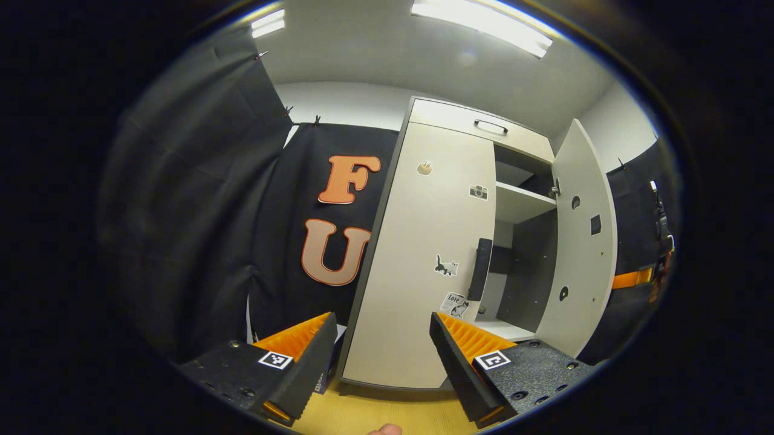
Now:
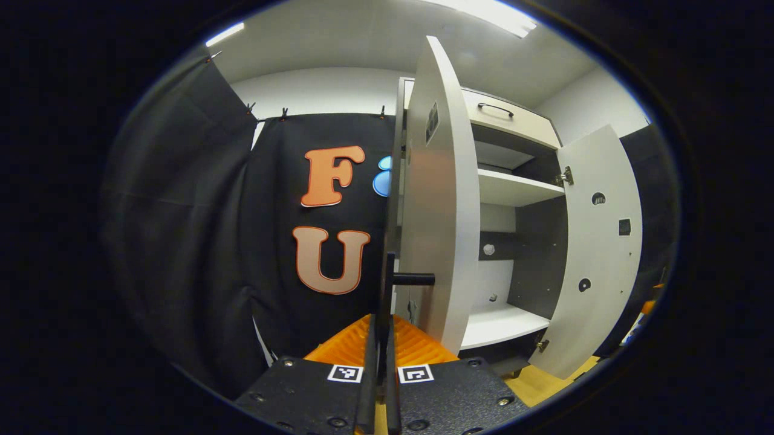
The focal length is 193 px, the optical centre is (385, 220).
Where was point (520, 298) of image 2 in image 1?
[508, 313]
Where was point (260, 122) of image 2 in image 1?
[295, 125]
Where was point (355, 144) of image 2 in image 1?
[374, 155]
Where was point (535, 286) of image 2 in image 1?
[524, 299]
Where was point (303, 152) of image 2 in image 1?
[328, 156]
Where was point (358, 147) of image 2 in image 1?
[376, 158]
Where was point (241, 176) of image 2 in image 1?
[270, 168]
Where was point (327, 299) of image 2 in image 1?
[323, 289]
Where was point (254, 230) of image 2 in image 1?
[271, 216]
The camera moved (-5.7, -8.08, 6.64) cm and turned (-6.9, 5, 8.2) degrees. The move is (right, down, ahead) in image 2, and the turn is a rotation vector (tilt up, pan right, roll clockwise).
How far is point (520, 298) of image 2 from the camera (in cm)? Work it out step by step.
In image 1: (508, 313)
Lens distortion: too large to triangulate
Estimated depth ≈ 53.3 cm
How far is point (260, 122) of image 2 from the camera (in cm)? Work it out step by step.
In image 1: (295, 125)
Lens distortion: too large to triangulate
Estimated depth ≈ 78.4 cm
